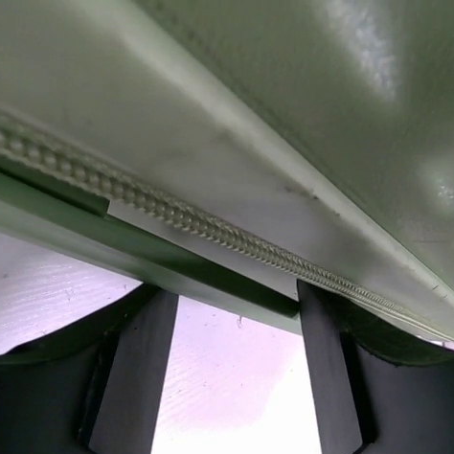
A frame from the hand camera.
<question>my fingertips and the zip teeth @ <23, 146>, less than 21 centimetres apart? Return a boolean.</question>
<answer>True</answer>
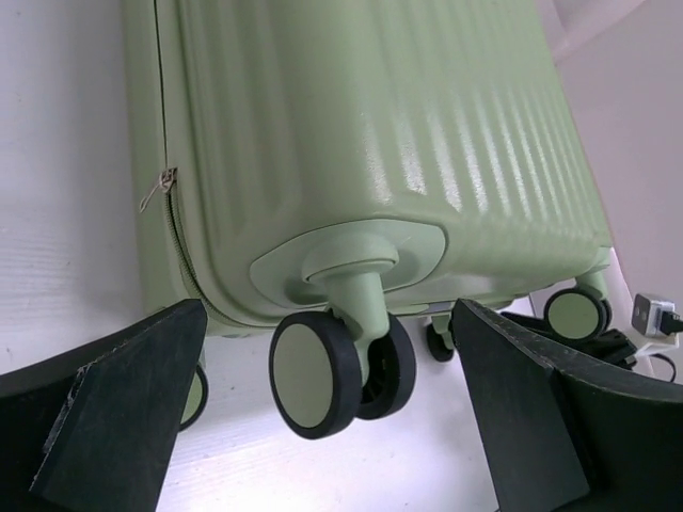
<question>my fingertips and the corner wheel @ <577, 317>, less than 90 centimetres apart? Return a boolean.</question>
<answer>True</answer>
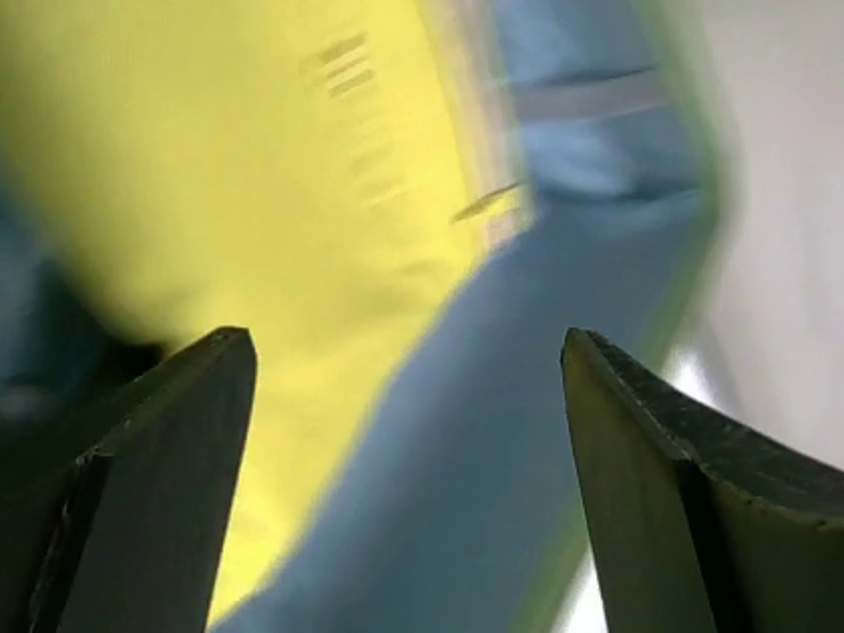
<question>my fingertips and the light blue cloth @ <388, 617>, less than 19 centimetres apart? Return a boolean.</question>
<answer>False</answer>
